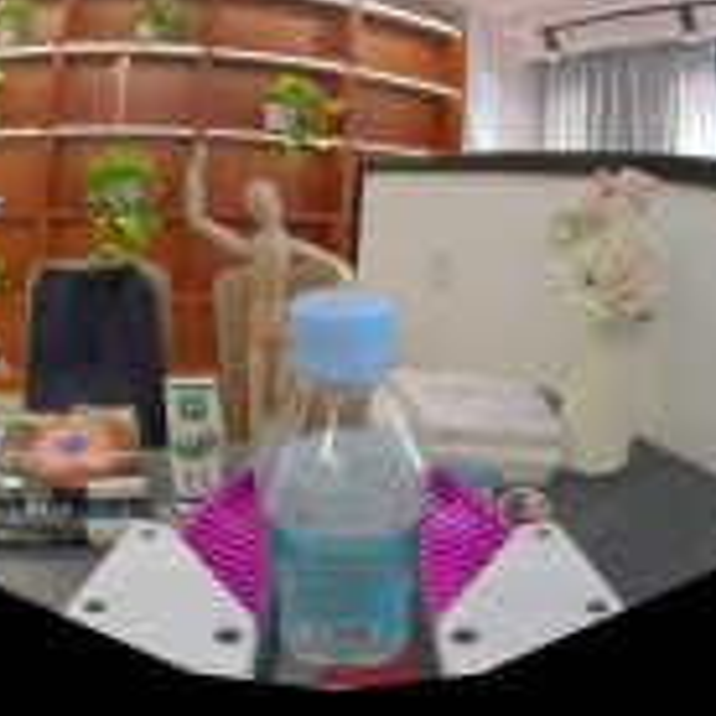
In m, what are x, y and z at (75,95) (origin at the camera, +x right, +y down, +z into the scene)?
(-1.459, -1.271, 1.685)

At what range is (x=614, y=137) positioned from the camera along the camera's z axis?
7.023ft

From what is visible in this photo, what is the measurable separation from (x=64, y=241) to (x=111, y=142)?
0.573 metres

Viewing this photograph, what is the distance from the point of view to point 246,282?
1001 millimetres

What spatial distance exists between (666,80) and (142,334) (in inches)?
108.02

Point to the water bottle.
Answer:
[345, 490]

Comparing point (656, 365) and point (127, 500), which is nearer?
point (127, 500)

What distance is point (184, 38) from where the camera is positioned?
1797 mm

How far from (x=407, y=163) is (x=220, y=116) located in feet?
4.908

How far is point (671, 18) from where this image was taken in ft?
4.609

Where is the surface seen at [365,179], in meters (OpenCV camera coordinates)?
(0.027, -0.546, 1.317)

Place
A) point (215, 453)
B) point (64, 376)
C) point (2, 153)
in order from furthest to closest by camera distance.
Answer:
1. point (2, 153)
2. point (64, 376)
3. point (215, 453)

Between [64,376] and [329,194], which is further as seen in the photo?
[329,194]

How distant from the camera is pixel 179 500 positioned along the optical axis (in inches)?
17.26

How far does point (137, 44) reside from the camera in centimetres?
157.2

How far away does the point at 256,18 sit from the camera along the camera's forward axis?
6.286ft

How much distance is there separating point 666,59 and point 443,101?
1511mm

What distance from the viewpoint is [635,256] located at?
405 millimetres
